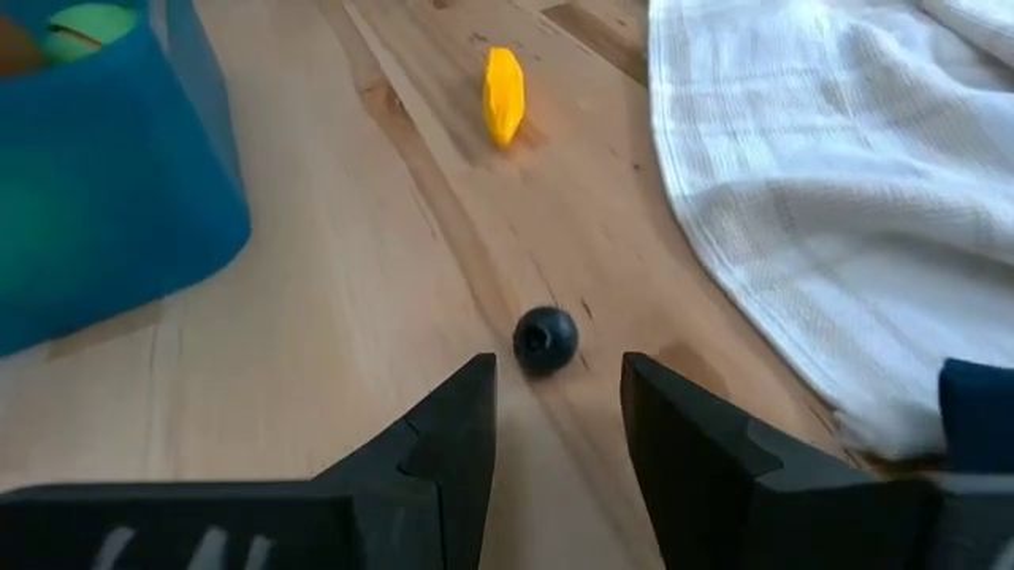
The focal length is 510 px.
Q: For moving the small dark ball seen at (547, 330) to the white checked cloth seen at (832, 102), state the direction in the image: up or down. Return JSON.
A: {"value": "up"}
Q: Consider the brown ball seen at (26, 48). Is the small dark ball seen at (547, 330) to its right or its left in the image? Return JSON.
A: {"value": "right"}
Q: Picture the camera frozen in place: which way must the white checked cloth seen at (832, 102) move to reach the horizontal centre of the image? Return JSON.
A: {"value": "left"}
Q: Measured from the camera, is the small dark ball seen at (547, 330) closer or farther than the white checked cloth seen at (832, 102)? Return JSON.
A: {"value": "closer"}
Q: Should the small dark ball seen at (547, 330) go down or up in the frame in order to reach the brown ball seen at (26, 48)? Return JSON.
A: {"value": "up"}
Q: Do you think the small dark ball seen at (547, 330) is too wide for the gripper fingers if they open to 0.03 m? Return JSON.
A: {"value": false}
